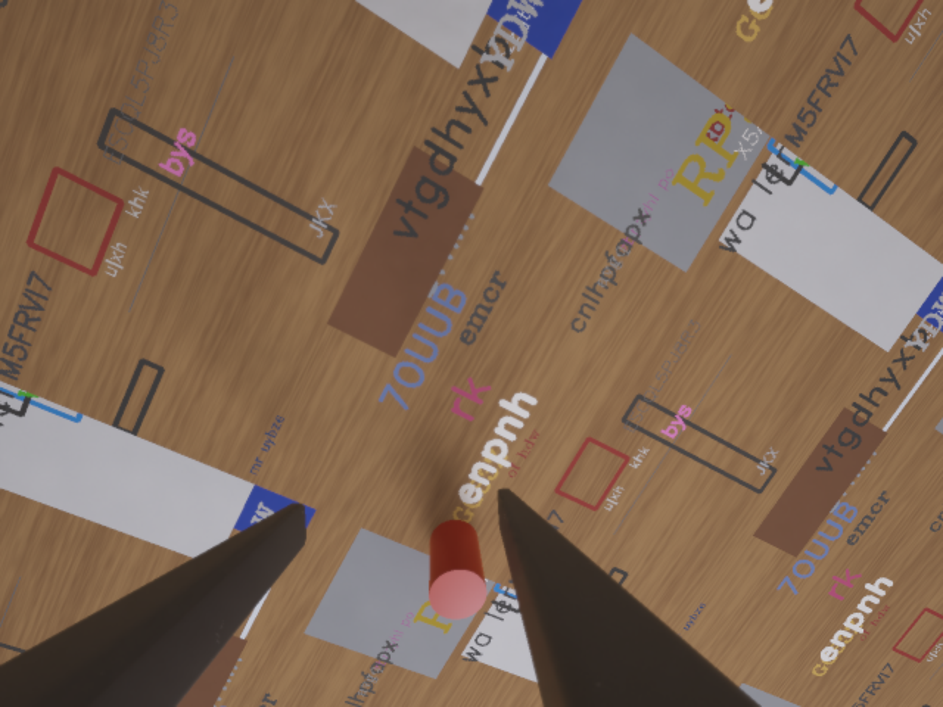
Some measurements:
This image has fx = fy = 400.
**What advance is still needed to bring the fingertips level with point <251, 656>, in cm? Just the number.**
3.1

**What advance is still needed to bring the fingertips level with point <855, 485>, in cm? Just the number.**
3.2

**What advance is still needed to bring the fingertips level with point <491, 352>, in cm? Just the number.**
1.0

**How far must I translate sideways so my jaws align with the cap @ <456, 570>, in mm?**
right: 17

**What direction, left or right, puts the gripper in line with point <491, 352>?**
right

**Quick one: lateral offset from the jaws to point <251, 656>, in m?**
left: 0.064

